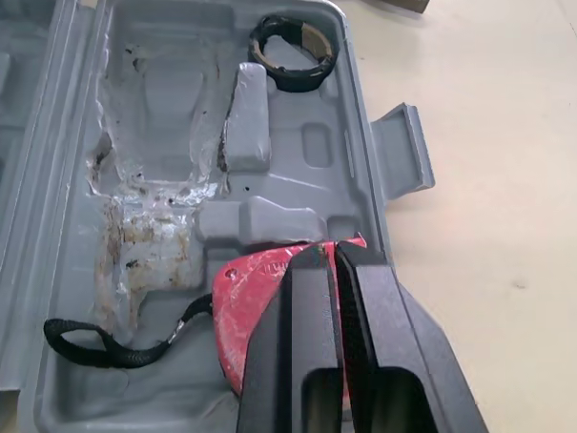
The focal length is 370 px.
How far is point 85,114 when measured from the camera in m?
0.153

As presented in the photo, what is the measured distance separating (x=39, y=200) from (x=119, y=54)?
89mm

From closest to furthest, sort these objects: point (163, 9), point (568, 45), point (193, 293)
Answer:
point (193, 293)
point (163, 9)
point (568, 45)

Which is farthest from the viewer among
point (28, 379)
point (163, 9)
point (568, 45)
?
point (568, 45)

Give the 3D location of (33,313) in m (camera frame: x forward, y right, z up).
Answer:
(0.118, -0.081, -0.031)

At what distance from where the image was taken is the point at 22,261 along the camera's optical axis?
4.84 inches

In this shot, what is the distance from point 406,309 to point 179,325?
9.4 centimetres

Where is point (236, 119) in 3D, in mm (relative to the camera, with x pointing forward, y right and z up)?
(168, -23, 43)

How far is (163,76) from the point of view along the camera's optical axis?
18.6cm

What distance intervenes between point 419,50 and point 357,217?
0.137 metres

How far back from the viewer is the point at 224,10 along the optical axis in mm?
189

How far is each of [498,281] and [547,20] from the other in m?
0.220

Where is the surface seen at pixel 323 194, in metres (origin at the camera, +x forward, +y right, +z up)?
(0.169, 0.016, 0.010)

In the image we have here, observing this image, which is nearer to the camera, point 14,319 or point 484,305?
point 14,319

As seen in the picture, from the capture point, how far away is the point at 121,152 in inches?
6.50

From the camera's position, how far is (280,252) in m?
0.126

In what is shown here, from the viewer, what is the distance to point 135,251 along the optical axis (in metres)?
0.141

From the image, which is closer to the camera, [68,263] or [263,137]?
[68,263]

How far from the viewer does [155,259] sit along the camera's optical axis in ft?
0.462

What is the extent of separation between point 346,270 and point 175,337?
0.274ft

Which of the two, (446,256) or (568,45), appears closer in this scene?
(446,256)

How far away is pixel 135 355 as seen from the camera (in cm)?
12.5

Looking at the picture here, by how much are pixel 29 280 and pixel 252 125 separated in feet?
0.339
